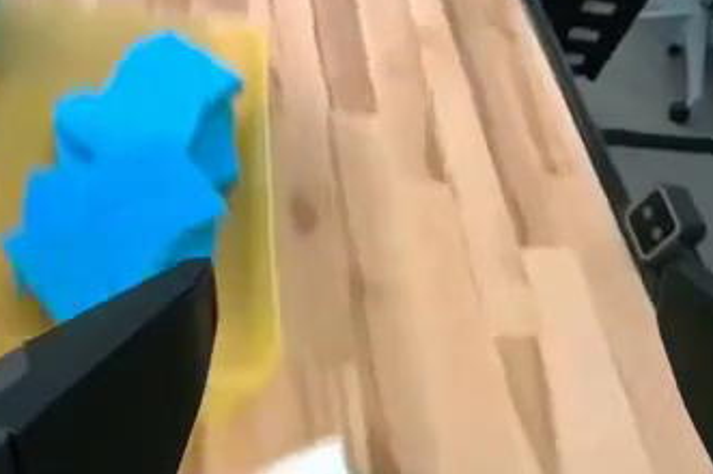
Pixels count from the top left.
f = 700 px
**Along the direction of approach, how far does the sponges at (126, 173) lie ahead of the tips?**
Around 0.271 m to go.

**Tell me the sideways distance I'd have to cover to line up with the sponges at (126, 173).**
0.158 m to the left, more or less.

